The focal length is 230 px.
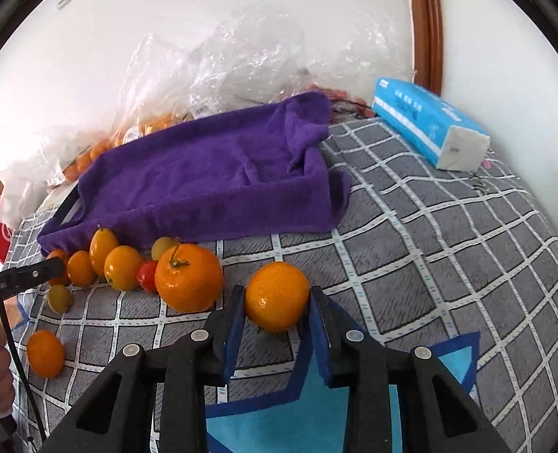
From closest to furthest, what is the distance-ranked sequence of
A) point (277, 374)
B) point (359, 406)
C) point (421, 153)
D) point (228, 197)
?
point (359, 406) → point (277, 374) → point (228, 197) → point (421, 153)

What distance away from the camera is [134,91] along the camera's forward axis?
12.77 inches

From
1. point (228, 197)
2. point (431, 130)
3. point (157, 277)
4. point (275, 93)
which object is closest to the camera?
point (157, 277)

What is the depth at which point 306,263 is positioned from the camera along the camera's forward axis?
147 millimetres

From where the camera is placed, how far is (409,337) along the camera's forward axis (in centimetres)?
9.8

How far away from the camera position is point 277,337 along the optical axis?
0.12 metres

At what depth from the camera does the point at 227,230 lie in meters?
0.16

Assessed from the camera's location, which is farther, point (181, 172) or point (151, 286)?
point (181, 172)

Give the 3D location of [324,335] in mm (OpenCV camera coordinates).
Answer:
(16, 39, 74)

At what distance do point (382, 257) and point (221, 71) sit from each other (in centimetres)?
34.2

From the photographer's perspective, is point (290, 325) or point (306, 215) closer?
point (290, 325)

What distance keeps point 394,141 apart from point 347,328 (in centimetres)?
22.5

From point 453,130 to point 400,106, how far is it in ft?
0.29

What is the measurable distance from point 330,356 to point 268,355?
2.15 inches

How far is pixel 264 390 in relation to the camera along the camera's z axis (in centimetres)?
9.2

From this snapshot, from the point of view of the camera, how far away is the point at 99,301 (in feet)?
0.46

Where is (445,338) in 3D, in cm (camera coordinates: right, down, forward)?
(8.8, 5.8, 8.7)

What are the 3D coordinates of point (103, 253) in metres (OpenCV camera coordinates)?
(-0.138, 0.020, 0.142)

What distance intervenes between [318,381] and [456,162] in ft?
0.80

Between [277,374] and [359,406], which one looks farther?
[277,374]

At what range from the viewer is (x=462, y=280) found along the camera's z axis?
11.2cm

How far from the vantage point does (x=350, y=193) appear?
0.18 meters

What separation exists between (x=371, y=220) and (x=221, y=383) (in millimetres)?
138
